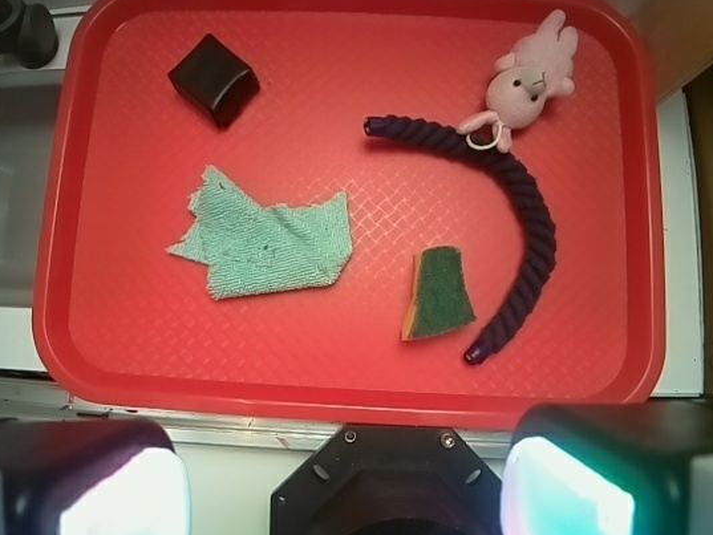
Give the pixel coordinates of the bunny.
(533, 81)
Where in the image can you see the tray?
(100, 361)
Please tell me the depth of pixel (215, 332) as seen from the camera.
About 28.0 centimetres
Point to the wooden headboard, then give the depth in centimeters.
No wooden headboard in view
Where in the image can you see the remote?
No remote in view
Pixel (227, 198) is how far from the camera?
About 28.6 centimetres
